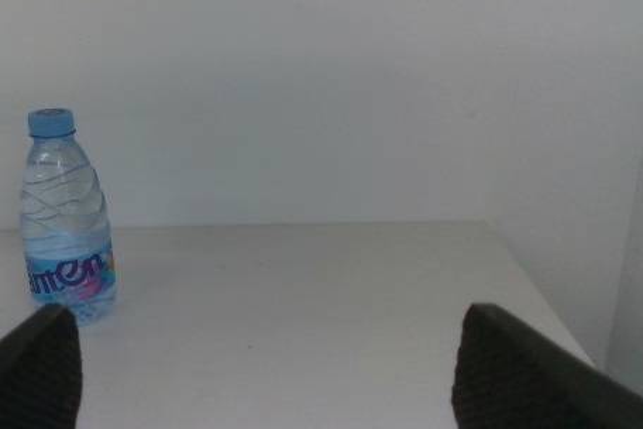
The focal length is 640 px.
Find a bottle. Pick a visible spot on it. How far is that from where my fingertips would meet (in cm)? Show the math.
Where the fingertips would meet: pixel (272, 344), depth: about 11.9 cm
Bottle: pixel (65, 230), depth: about 46.7 cm
Ahead = object depth - fingertip depth = 46.7 - 11.9 = 34.8 cm
Right of the fingertips: about -13.2 cm
Down from the fingertips: about 1.0 cm
Distance = sqrt(ahead^2 + right^2 + down^2) = sqrt(34.8^2 + (-13.2)^2 + 1.0^2) = 37.2 cm
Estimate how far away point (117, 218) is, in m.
0.672
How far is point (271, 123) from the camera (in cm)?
62.8
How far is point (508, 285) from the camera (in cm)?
52.7
